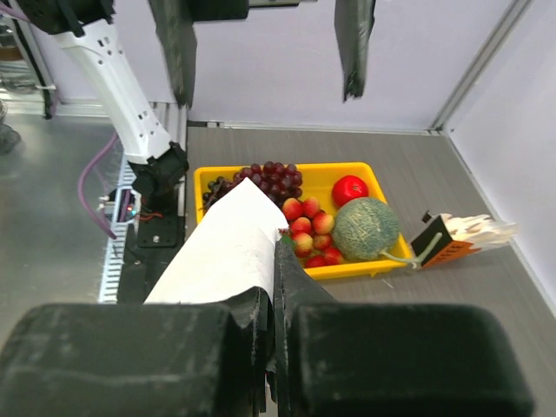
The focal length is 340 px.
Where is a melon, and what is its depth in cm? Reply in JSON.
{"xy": [366, 230], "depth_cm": 56.9}
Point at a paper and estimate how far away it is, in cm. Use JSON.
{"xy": [227, 245], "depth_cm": 12.8}
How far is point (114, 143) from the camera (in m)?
0.73
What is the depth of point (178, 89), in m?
0.18
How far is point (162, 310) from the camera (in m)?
0.04
